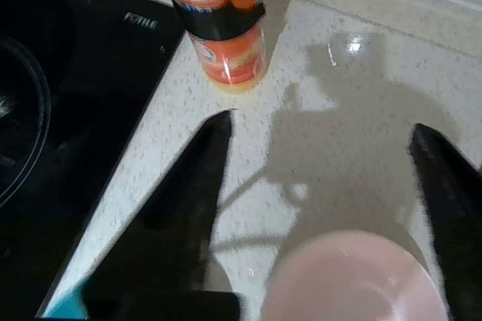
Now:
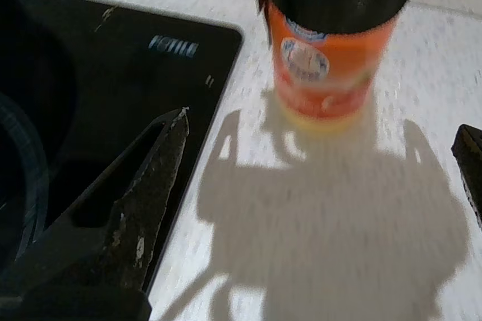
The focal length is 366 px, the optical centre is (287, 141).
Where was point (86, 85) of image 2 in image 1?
[78, 43]
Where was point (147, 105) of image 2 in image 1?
[119, 62]
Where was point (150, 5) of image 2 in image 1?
out of view
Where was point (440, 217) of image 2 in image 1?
[296, 154]
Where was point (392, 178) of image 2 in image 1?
[271, 127]
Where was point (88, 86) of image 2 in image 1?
[80, 44]
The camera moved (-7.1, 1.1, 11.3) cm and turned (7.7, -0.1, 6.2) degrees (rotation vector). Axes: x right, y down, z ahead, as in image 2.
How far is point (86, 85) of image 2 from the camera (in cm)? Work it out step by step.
In image 1: (78, 43)
Lens distortion: small
With the camera's turn undone = (78, 43) rotated by (-7.7, 0.1, -6.2) degrees = (77, 116)
Shift in y = 116 - 85 = 31 px
Pixels from centre = 116 - 141 = -25 px
Depth = (focal length * move down - pixels from centre * move ahead) / shift = (366 * 1.1 - (-25) * 11.3) / 31 = (402.6 - (-282.5)) / 31 = 685.1 / 31 = 22.1 cm
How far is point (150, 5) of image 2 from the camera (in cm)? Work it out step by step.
In image 1: out of view, so can't triangulate
Estimated depth ≈ 25.5 cm
